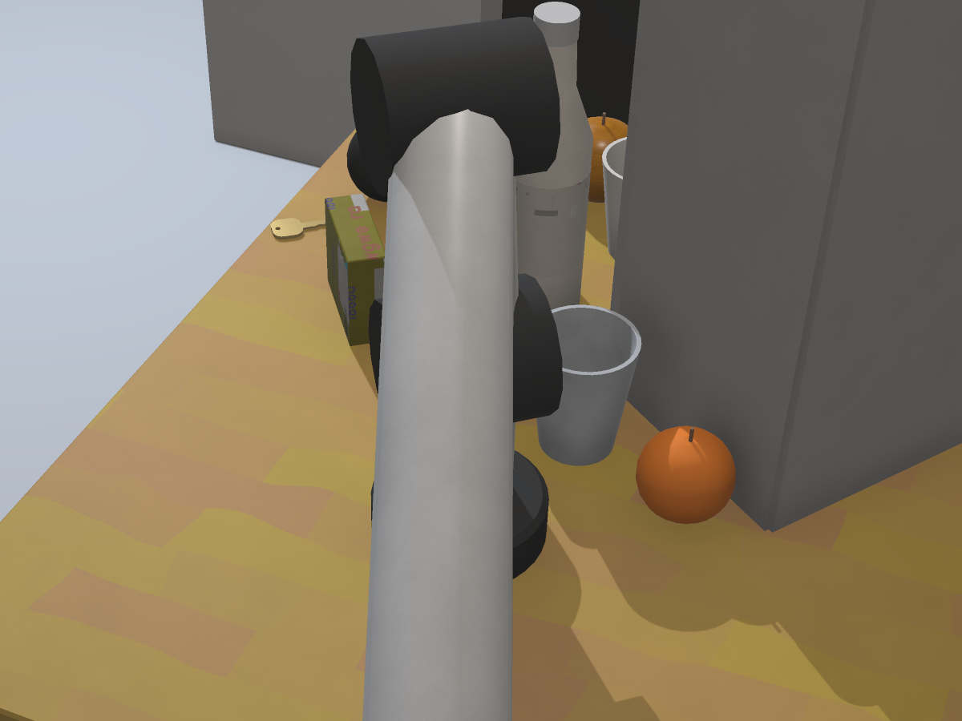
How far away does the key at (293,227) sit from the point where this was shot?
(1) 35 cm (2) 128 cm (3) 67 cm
2
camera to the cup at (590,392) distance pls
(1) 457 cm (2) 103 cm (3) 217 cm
2
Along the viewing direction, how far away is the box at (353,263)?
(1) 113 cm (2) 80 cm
1
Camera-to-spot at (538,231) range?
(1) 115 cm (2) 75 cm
1
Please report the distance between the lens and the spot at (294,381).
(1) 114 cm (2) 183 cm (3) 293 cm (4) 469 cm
1
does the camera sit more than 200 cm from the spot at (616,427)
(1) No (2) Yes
1
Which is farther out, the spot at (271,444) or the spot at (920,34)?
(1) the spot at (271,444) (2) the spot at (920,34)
1
